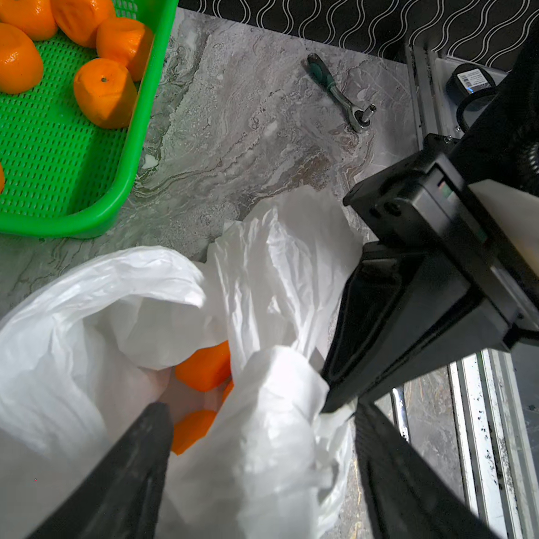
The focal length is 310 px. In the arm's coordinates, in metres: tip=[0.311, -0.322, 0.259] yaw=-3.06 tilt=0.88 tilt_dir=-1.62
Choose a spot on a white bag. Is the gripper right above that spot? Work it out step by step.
White bag: pixel (293, 237)
Where the gripper would land: (232, 399)
Gap right in the picture: about 0.019 m
Gap up in the picture: about 0.075 m
Picture right, in the arm's axes = (cos(yaw), sin(yaw)) = (cos(-3.06), sin(-3.06)) = (-0.997, -0.082)
Picture up, in the arm's axes = (-sin(yaw), cos(yaw)) = (0.082, -0.997)
Move = gap right * picture right + gap up * picture up = 0.019 * (-0.997, -0.082) + 0.075 * (0.082, -0.997) = (-0.013, -0.076) m
New position = tip + move = (0.311, -0.322) + (-0.013, -0.076) = (0.298, -0.398) m
Distance to move = sqrt((-0.013)^2 + (-0.076)^2) = 0.077 m
Lined up (within 0.02 m)? 0.077 >= 0.02, so no
